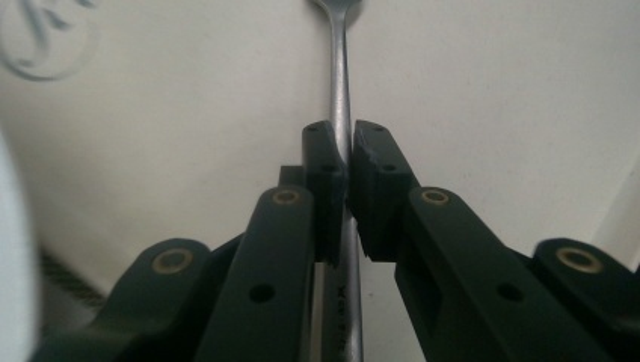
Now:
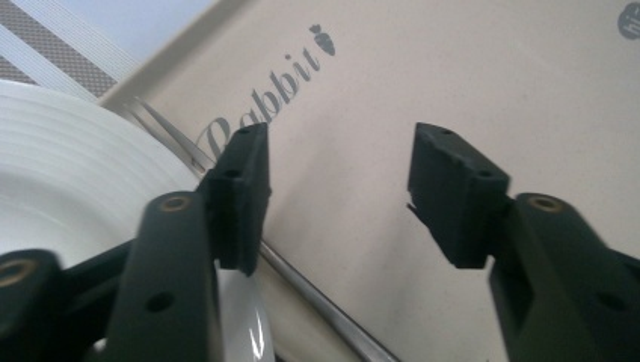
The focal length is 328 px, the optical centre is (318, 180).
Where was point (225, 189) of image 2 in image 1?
on the gripper
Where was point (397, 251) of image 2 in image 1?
[273, 168]
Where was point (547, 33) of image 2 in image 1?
out of view
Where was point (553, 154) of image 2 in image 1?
[484, 63]
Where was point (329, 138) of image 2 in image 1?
[197, 18]
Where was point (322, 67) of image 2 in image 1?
out of view
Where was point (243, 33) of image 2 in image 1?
out of view
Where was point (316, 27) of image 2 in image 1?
out of view
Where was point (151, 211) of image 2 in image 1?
on the gripper
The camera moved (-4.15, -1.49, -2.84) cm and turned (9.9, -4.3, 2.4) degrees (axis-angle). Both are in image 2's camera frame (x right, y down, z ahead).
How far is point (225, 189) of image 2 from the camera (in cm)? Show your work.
In image 1: it moves with the camera, so can't triangulate
Estimated depth ≈ 7.8 cm
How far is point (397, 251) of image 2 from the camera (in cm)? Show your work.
In image 1: (273, 168)
Lens distortion: small
With the camera's turn undone = (273, 168) rotated by (-9.9, 4.3, -2.4) degrees = (298, 226)
Disparity in x = 298 - 397 = -99 px
Pixels from centre = 298 - 318 = -20 px
Depth = (focal length × move right - pixels from centre × move ahead) / disparity = (328 × (-4.15) - (-20) × (-2.84)) / (-99) = (-1361.2 - 56.8) / (-99) = -1418 / (-99) = 14.3 cm
